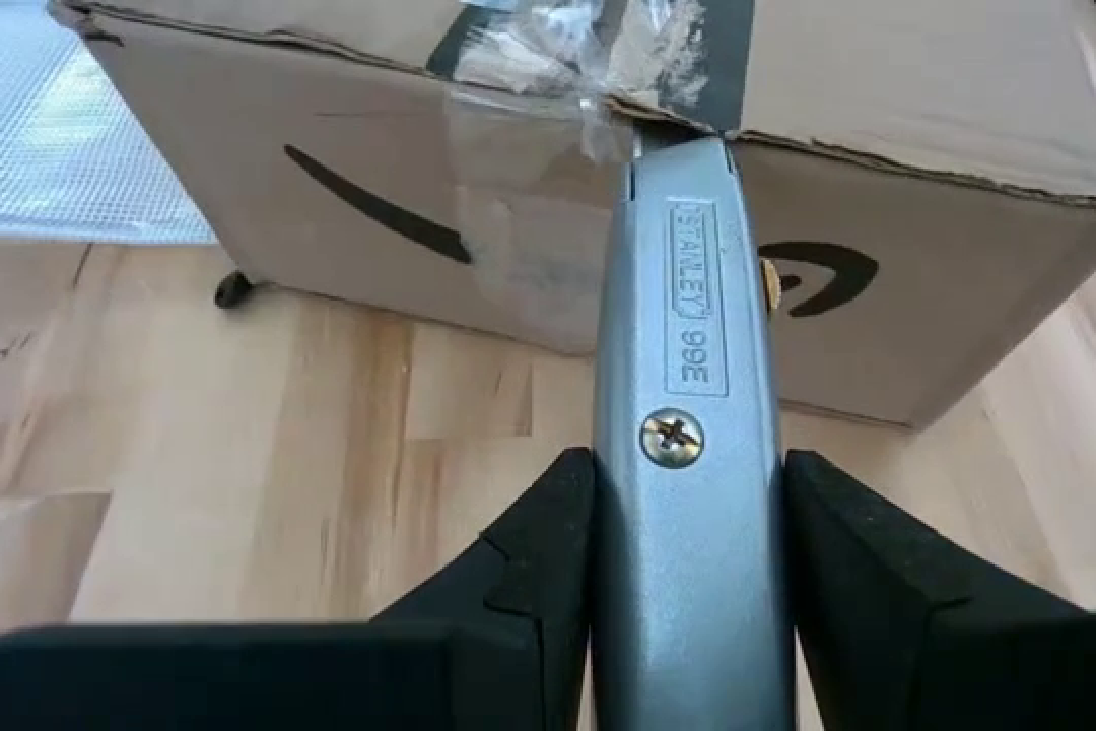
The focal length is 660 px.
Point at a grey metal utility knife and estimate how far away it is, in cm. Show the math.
Position in the image: (689, 407)
Edges: (595, 434), (778, 434)
Size in pixels = 778 - 595 = 183 px
Actual size ~ 2.7 cm
Distance = focal length * actual size / size in pixels = 660 * 2.7 / 183 = 9.7 cm
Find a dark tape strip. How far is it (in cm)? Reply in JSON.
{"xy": [723, 65], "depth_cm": 15.7}
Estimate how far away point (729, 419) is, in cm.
9.6
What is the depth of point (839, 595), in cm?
7.8
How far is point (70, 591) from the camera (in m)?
0.193
